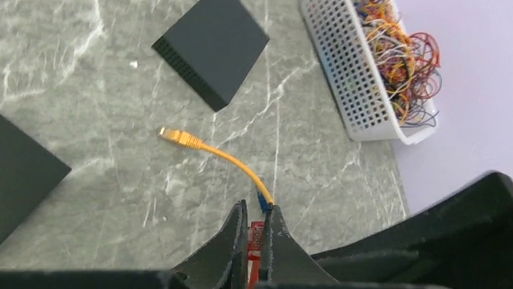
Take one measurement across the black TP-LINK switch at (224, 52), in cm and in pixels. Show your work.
Physical size: about 9.7 cm
Edge pixels: (187, 13), (247, 75)
Size in pixels = sqrt((247 - 187)^2 + (75 - 13)^2) = 86 px
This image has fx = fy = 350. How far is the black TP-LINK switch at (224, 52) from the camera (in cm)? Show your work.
Distance = focal length * physical size / size in pixels = 350 * 9.7 / 86 = 39.5 cm
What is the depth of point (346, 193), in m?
0.59
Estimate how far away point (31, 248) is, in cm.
24.8
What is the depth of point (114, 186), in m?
0.30
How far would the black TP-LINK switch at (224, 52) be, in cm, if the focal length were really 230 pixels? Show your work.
Distance = focal length * physical size / size in pixels = 230 * 9.7 / 86 = 25.9 cm
